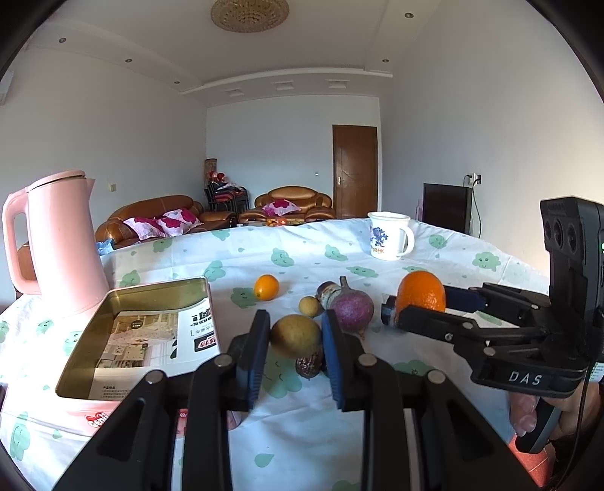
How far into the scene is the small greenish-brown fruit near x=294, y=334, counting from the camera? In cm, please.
10.8 centimetres
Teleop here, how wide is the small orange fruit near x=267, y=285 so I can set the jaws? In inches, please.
1.4 inches
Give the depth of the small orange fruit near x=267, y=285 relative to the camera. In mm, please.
321 millimetres
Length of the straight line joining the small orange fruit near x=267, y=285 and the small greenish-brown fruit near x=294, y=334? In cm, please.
21.6 centimetres
